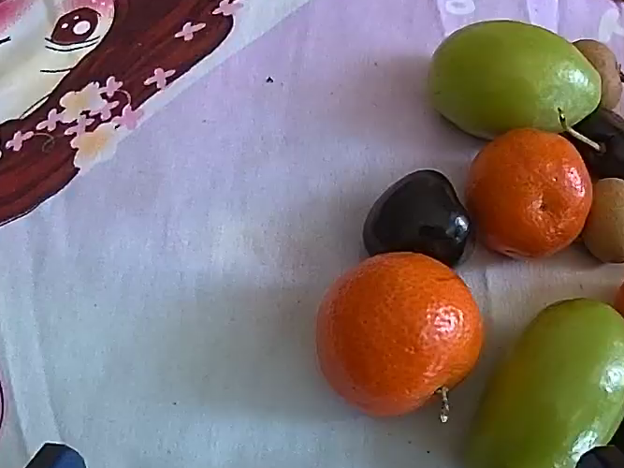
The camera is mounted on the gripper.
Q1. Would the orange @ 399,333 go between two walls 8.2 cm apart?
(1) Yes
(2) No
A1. 1

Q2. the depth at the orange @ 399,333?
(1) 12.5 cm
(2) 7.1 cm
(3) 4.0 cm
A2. 1

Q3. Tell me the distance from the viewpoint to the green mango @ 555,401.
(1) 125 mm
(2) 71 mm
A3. 1

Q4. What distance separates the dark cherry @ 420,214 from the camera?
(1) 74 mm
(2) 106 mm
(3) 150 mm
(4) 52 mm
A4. 3

